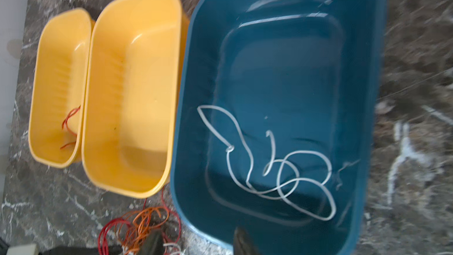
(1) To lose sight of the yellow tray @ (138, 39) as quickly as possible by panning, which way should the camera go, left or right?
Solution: right
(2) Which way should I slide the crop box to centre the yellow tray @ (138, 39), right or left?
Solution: left
